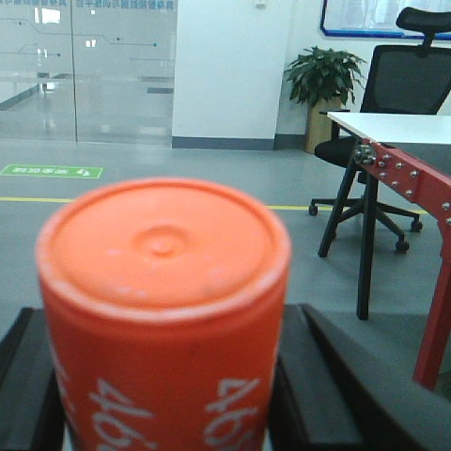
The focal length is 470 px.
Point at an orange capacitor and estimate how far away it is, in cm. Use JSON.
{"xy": [162, 311], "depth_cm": 6.9}
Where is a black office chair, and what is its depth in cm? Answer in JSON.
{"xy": [404, 85], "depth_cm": 275.1}
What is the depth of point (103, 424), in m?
0.08
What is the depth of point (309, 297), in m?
2.10
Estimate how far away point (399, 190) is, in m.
1.21
